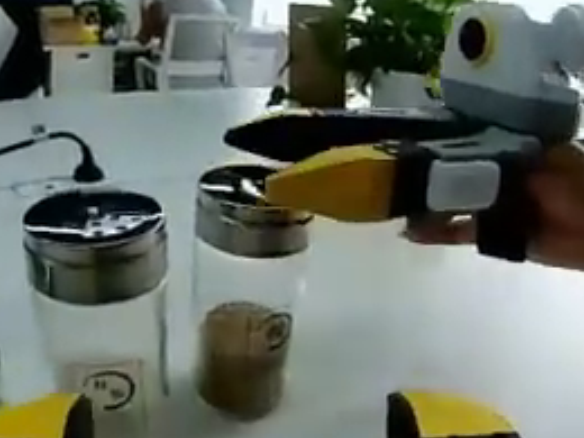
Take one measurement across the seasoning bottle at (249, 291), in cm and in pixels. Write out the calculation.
True span ~ 5.1 cm
Opposite edges: (192, 290), (302, 293)
Span in the image = sqrt((302 - 192)**2 + (293 - 290)**2) = 110 px
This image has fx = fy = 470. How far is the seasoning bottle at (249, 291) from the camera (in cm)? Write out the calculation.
Distance = focal length * true span / span in the image = 470 * 5.1 / 110 = 21.8 cm
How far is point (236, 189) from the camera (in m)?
0.21
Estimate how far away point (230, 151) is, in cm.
71.5
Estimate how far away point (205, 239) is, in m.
0.21
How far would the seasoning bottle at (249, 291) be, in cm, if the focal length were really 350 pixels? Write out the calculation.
Distance = focal length * true span / span in the image = 350 * 5.1 / 110 = 16.2 cm
